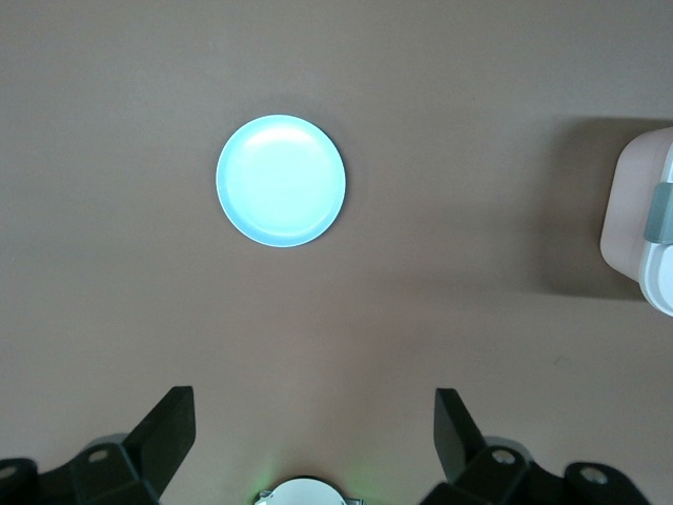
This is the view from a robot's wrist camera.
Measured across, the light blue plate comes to 18.5 centimetres.
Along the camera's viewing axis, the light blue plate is 58.5 centimetres out.
